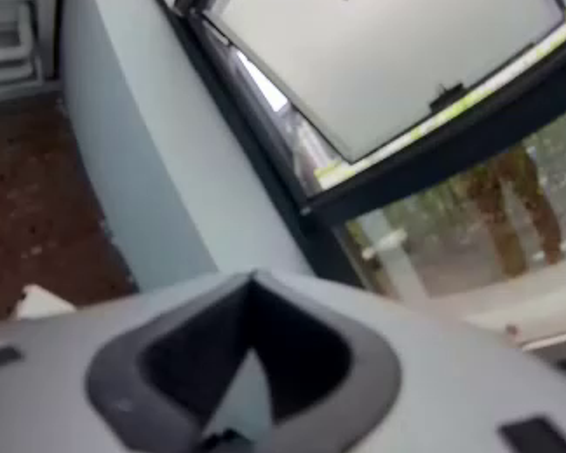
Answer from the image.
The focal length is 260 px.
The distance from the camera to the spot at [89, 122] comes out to 96.4 cm.
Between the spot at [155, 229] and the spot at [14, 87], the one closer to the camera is the spot at [155, 229].
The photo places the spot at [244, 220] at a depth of 67.8 cm.
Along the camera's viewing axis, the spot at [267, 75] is 77.5 cm out.
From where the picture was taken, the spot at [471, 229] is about 157.4 cm away.
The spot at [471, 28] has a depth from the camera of 48.7 cm.
